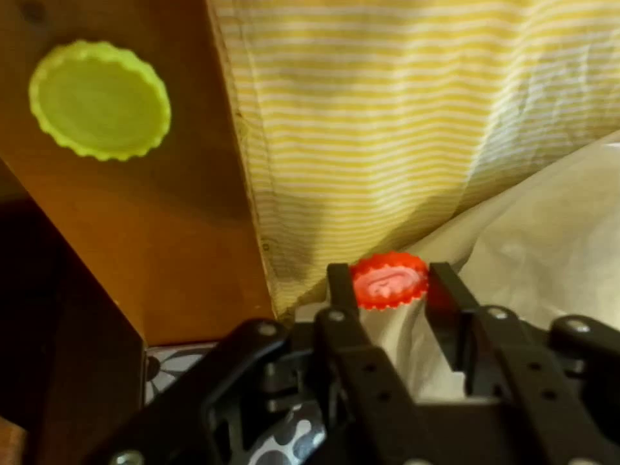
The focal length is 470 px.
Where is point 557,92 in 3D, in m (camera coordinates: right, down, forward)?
(0.156, -0.089, 0.301)

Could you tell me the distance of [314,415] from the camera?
0.736ft

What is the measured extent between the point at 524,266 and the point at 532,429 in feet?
0.73

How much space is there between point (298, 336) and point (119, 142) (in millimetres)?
71

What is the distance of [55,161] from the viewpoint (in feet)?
0.45

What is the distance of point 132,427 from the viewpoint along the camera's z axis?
0.284ft

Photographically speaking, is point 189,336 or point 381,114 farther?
point 381,114

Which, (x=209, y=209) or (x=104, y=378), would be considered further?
(x=104, y=378)

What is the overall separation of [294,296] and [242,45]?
256mm

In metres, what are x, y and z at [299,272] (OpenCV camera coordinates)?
(-0.009, 0.034, 0.404)

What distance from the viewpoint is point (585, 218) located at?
0.23 meters

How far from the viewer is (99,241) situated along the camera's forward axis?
0.551 feet

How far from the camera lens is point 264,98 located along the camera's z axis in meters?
0.26

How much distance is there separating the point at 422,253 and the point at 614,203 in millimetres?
149

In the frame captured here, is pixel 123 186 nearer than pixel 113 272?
Yes

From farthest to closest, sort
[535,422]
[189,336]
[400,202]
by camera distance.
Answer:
[400,202] → [189,336] → [535,422]

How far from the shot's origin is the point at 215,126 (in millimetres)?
136

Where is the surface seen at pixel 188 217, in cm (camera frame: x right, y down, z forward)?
(-4.2, -0.5, 16.5)

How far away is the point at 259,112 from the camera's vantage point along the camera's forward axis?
0.27m

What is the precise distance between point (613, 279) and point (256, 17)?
0.21 m

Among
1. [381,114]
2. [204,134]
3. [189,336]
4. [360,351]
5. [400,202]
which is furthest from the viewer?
[400,202]

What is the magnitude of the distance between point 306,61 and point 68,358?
1.02 meters

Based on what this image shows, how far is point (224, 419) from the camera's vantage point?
3.73 inches
